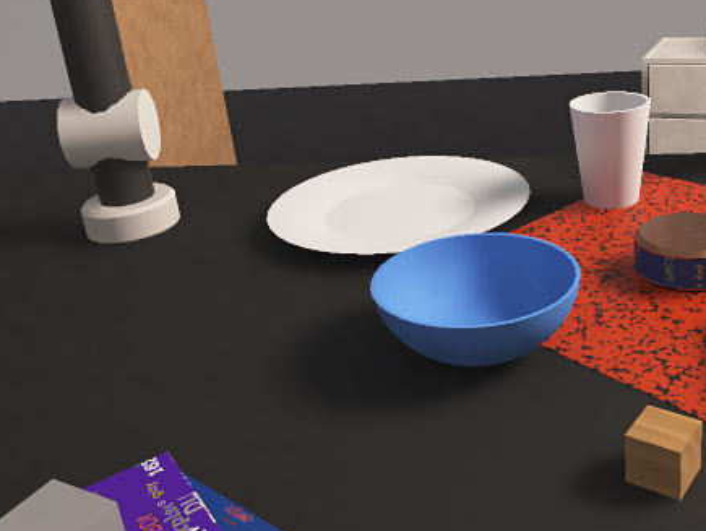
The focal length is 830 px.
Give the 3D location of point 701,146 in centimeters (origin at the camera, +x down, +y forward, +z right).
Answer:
(-30.4, 206.2, 89.9)

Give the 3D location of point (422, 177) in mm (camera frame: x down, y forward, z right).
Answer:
(-97, 917, 78)

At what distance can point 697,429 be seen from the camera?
434mm

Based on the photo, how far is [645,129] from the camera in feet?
2.48

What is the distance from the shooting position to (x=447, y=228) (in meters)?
0.79

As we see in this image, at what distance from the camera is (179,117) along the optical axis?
219.1cm

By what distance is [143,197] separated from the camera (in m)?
0.88

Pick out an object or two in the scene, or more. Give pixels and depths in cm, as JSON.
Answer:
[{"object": "cup", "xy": [611, 146], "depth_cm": 75.3}, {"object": "bowl", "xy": [476, 296], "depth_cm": 64.0}]

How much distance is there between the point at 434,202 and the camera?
85.4cm

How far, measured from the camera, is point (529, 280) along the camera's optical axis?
62.4 centimetres

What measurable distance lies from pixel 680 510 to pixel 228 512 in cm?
22.9

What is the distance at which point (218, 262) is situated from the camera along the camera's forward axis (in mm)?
799

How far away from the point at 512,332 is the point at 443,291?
0.422ft
